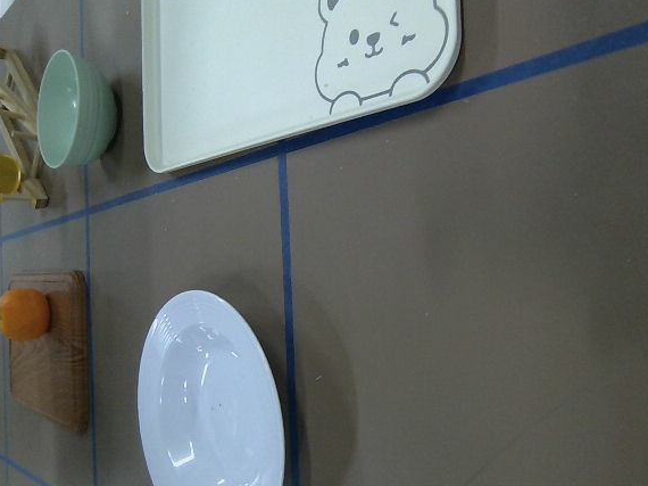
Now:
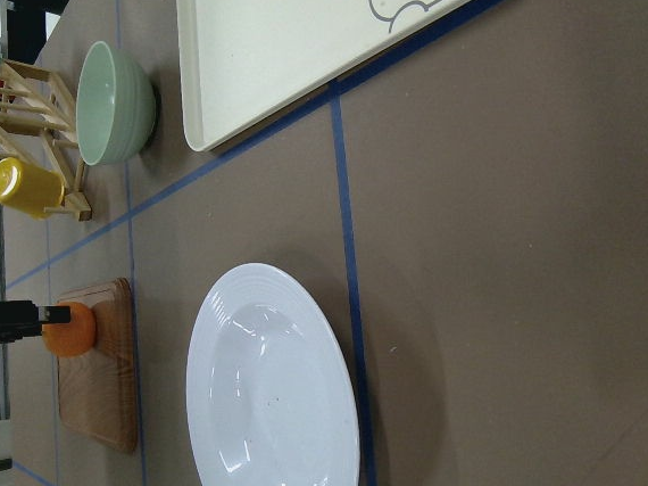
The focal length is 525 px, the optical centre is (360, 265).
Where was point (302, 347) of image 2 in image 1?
[243, 366]
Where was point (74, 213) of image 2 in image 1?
[30, 200]
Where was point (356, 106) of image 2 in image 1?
[299, 166]
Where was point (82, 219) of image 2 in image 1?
[38, 206]
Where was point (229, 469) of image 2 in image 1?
[175, 464]
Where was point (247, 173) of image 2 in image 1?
[202, 201]
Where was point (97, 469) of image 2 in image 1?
[47, 444]
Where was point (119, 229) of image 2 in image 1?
[76, 223]
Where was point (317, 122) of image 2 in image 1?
[266, 171]
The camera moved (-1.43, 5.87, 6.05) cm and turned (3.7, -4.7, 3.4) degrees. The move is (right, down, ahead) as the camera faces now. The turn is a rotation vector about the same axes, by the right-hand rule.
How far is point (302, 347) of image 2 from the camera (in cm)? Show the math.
Same point in image 1: (243, 366)
Lens distortion: small
Corrected for the turn = (243, 366) rotated by (-3.7, 4.7, -3.4) degrees = (293, 405)
Shift in y = 405 - 347 = 58 px
Pixels from centre = 405 - 265 = 140 px
Depth = (focal length * move down - pixels from centre * move ahead) / shift = (525 * 5.87 - 140 * 6.05) / 58 = (3081.75 - 847) / 58 = 2234.75 / 58 = 38.5 cm
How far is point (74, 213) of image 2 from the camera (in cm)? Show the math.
Same point in image 1: (30, 200)
Lens distortion: small
Corrected for the turn = (30, 200) rotated by (-3.7, 4.7, -3.4) degrees = (86, 254)
Shift in y = 254 - 213 = 41 px
Pixels from centre = 254 - 265 = -11 px
Depth = (focal length * move down - pixels from centre * move ahead) / shift = (525 * 5.87 - (-11) * 6.05) / 41 = (3081.75 - (-66.55)) / 41 = 3148.3 / 41 = 76.8 cm
